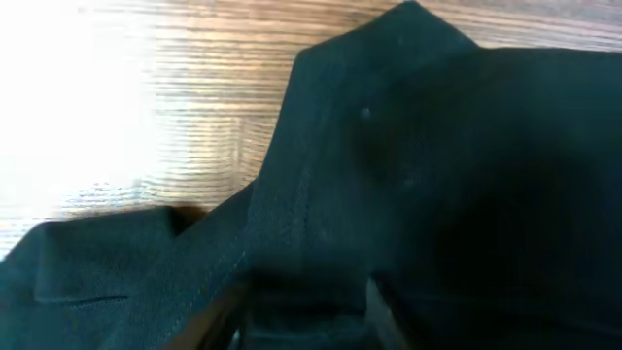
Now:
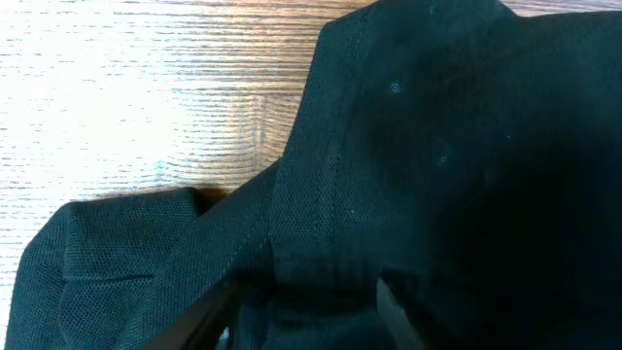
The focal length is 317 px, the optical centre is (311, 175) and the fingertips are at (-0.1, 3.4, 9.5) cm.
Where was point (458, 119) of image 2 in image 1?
[426, 142]
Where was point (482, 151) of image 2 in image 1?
[449, 172]
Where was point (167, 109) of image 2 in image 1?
[144, 129]
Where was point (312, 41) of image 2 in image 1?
[288, 66]
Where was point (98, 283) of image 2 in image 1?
[71, 304]
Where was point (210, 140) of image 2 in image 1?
[188, 159]
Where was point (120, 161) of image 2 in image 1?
[96, 180]
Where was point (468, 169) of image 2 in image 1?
[436, 189]
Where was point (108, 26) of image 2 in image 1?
[84, 50]
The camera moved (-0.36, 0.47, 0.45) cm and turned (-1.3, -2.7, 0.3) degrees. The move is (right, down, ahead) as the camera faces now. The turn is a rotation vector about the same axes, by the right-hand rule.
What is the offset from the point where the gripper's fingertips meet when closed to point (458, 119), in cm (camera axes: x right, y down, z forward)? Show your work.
Same point in image 1: (426, 142)
Lens distortion: small
Without the rotation = (426, 142) rotated by (1.3, 2.7, -0.3) degrees = (443, 133)
Parallax in x = 443 − 458 = -15 px
Pixels from centre = 443 − 311 = 132 px
Depth = (focal length × move right − pixels from centre × move ahead) ÷ parallax = (317 × (-0.36) − 132 × 0.45) ÷ (-15) = (-114.12 − 59.4) ÷ (-15) = -173.52 ÷ (-15) = 11.6 cm
Right of the camera = (x − centre x) × depth ÷ focal length = (458 − 311) × 11.6 ÷ 317 = 5.4 cm
Down from the camera = (y − centre y) × depth ÷ focal length = (119 − 175) × 11.6 ÷ 317 = -2.0 cm
From the fingertips = (right, down, depth) − fingertips = (5.4, -2.0, 11.6) − (-0.1, 3.4, 9.5) = (5.5, -5.4, 2.1) cm
Would closing now pinch that exact spot? no
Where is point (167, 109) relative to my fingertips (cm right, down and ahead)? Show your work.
Same point in image 1: (144, 129)
Lens distortion: small
Without the rotation = (144, 129) rotated by (1.3, 2.7, -0.3) degrees = (162, 124)
Parallax in y = 124 − 109 = 15 px
Pixels from centre = 124 − 175 = -51 px
Depth = (focal length × move down − pixels from centre × move ahead) ÷ parallax = (317 × 0.47 − (-51) × 0.45) ÷ 15 = (148.99 − (-22.95)) ÷ 15 = 171.94 ÷ 15 = 11.5 cm
Right of the camera = (x − centre x) × depth ÷ focal length = (167 − 311) × 11.5 ÷ 317 = -5.2 cm
Down from the camera = (y − centre y) × depth ÷ focal length = (109 − 175) × 11.5 ÷ 317 = -2.4 cm
From the fingertips = (right, down, depth) − fingertips = (-5.2, -2.4, 11.5) − (-0.1, 3.4, 9.5) = (-5.1, -5.8, 2.0) cm
Would closing now pinch that exact spot? no
